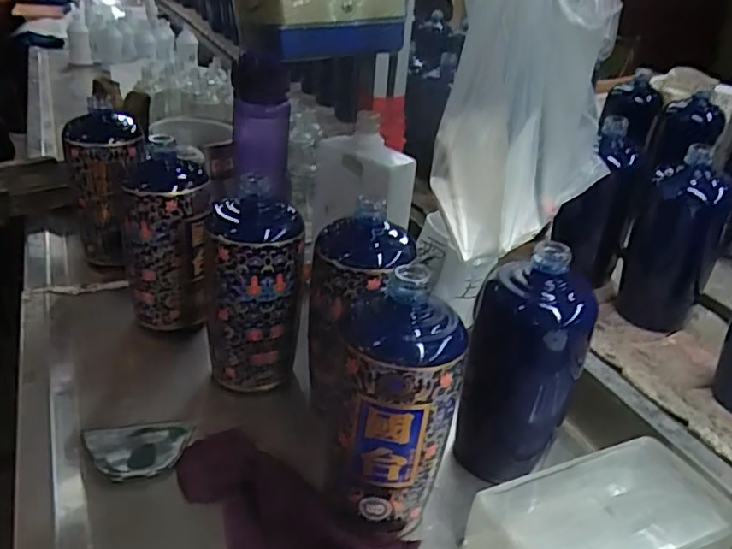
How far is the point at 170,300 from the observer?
1.956 feet

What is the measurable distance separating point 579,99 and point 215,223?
0.317 metres

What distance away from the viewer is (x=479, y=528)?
431 millimetres

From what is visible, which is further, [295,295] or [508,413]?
[295,295]

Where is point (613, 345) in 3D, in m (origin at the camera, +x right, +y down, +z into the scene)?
(0.251, 0.072, 0.622)

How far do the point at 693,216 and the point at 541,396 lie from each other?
0.275 m

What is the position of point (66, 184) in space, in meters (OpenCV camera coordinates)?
(-0.402, -0.121, 0.824)

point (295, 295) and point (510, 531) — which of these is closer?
point (510, 531)

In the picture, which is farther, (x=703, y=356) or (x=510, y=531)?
(x=703, y=356)

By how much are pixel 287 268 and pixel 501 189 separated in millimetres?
183

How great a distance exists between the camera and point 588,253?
71.2 centimetres

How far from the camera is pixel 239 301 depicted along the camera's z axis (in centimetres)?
50.2

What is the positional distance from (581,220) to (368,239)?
32.9cm

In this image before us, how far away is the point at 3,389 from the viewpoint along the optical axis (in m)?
1.235

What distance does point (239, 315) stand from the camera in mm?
508

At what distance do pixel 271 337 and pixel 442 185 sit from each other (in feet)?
0.628

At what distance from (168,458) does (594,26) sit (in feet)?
1.510

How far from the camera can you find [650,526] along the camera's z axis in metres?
0.404

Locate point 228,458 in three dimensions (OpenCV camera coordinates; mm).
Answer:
(-103, 138, 460)

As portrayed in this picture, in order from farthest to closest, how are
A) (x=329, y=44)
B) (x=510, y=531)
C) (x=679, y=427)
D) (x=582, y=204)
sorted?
(x=582, y=204), (x=329, y=44), (x=679, y=427), (x=510, y=531)

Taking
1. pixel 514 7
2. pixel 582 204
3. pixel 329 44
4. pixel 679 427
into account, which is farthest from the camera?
pixel 582 204

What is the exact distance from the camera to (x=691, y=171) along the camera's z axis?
0.594 m

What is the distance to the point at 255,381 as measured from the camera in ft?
1.790
